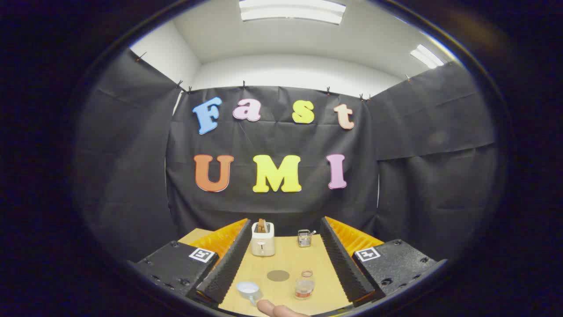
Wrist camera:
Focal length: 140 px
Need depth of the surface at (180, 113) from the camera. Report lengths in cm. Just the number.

96.9

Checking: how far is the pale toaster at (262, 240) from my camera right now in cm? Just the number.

58.1

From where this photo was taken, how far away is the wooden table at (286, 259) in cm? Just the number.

55.4

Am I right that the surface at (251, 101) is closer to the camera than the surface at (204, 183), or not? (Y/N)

N

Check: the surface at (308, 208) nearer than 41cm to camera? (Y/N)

N

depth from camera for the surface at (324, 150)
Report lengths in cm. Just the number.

108.6

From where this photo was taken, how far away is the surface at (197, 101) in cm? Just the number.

103.5

